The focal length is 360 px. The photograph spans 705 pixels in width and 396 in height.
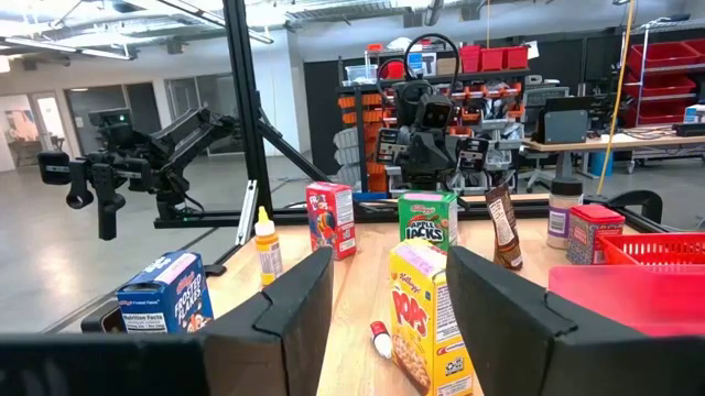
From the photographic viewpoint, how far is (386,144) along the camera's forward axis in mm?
555

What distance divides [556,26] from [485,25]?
780 millimetres

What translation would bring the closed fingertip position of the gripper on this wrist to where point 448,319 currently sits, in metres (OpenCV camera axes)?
(0.064, 0.075, 0.172)

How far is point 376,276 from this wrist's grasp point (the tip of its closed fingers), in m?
0.441

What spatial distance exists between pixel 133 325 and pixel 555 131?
7.520ft

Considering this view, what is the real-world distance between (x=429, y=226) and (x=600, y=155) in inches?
168.41

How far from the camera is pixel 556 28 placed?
402.2 cm

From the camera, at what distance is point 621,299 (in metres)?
0.372

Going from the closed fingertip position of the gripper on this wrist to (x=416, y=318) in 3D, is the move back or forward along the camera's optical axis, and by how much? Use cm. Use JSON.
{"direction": "forward", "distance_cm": 18.9}

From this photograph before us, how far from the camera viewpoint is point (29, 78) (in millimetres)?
4529

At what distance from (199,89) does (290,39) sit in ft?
4.488

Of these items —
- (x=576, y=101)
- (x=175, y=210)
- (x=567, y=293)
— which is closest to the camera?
(x=567, y=293)

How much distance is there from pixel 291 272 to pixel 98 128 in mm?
799

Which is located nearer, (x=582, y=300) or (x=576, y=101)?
(x=582, y=300)

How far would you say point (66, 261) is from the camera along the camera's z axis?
287.2 centimetres

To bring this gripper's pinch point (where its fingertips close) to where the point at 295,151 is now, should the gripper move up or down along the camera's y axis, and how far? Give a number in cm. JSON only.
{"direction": "up", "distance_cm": 12.8}

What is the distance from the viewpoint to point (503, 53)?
2.112 m

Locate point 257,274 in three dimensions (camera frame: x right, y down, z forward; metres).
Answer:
(-0.159, 0.120, 0.580)

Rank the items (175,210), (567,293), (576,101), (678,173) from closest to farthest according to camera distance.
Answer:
(567,293), (175,210), (576,101), (678,173)

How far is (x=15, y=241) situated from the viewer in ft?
11.127

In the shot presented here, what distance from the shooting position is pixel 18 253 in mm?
3120

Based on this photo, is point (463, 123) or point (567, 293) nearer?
point (567, 293)

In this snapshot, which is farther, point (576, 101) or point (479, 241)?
point (576, 101)

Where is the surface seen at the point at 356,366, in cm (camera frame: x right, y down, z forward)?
(0.2, 16.7, 35.7)

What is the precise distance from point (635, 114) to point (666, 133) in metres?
2.161

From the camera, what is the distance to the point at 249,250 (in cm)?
68.5

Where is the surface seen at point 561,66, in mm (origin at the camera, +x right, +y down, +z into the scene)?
(2146, -1400, 3667)
